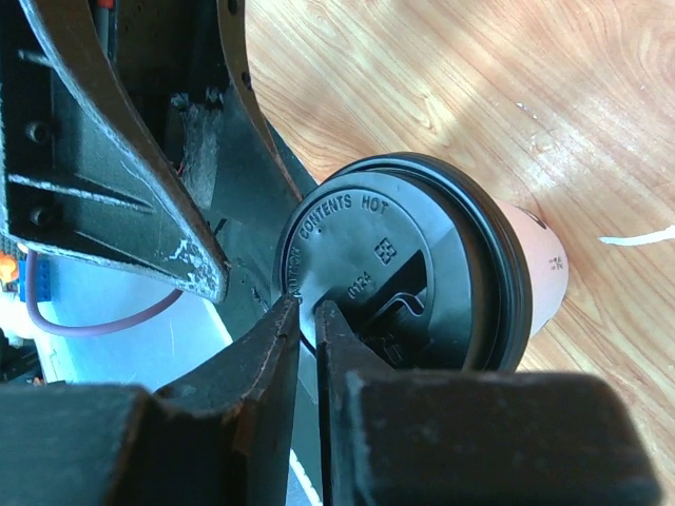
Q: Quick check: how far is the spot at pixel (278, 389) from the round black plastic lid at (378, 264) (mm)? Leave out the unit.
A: 49
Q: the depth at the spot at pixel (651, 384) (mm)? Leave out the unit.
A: 193
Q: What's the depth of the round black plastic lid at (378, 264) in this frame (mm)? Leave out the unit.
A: 135
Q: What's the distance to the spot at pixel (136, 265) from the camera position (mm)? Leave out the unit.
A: 150
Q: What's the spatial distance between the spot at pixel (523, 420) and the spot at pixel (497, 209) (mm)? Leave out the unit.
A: 104
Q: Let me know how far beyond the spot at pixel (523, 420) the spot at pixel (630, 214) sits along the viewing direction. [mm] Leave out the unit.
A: 162
